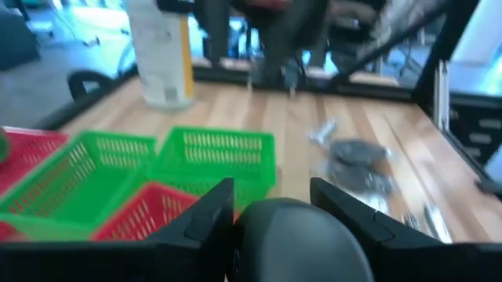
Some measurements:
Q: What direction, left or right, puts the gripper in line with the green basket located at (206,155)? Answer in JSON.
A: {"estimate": "left"}
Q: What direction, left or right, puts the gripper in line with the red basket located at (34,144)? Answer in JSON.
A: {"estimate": "left"}
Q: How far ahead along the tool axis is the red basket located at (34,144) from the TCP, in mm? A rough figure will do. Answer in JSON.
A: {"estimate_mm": 236}
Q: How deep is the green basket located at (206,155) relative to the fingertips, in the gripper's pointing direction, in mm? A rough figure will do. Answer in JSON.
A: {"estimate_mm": 273}
